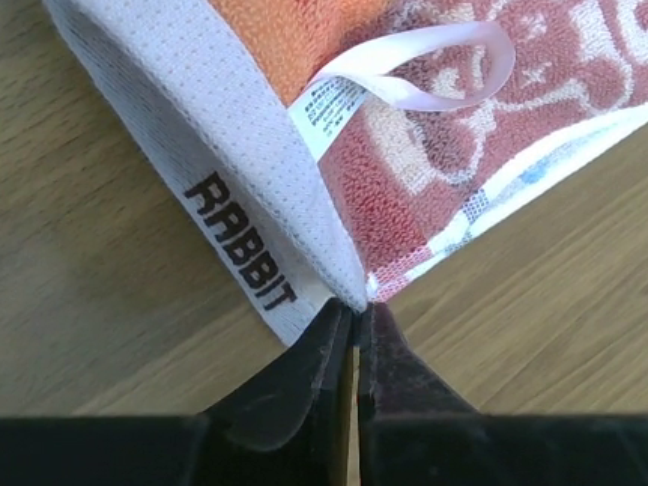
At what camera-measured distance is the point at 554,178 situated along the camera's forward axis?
0.598 feet

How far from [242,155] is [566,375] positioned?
0.19 m

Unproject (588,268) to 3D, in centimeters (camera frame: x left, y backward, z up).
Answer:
(-10.2, -21.9, -1.0)

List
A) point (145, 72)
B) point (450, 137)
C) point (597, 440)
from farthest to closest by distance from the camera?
point (450, 137) > point (145, 72) > point (597, 440)

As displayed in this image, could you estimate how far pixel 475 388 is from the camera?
22.3 centimetres

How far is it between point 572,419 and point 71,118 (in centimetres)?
12.5

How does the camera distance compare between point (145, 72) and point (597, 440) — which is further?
point (145, 72)

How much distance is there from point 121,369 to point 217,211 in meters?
0.05

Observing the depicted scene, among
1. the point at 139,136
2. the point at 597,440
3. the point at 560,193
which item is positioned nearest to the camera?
the point at 597,440

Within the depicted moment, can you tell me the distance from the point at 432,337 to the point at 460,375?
0.085 feet

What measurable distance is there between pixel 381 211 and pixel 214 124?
0.06 metres

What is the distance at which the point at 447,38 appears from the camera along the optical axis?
0.15m

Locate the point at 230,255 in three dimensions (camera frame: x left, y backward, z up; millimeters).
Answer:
(24, -155, -3)

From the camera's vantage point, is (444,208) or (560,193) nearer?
(444,208)

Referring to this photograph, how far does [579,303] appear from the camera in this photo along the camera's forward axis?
0.741 feet

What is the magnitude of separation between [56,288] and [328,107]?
3.07 inches

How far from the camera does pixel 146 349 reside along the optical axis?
163 mm

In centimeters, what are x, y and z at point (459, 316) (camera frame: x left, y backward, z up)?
(-4.8, -20.3, -2.6)

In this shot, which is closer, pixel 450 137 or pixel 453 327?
pixel 450 137

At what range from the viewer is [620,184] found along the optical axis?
205 millimetres

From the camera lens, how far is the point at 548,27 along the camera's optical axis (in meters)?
0.16

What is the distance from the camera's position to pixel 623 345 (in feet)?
0.82

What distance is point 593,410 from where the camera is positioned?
0.26 m
